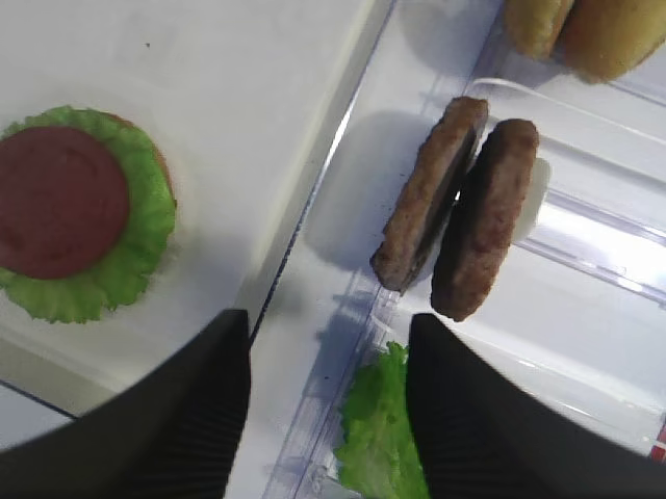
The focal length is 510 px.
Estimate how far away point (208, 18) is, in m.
0.291
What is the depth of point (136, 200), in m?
0.274
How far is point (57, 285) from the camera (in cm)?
27.8
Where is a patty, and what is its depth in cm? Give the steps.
Location: (477, 236)
Endpoints: (448, 315), (522, 120)
Size in pixels = √((522 - 448)² + (315 - 120)²) = 209 px
Physical size ≈ 8.3 cm
Distance from the camera = focal length · physical size / size in pixels = 510 · 8.3 / 209 = 20.3 cm
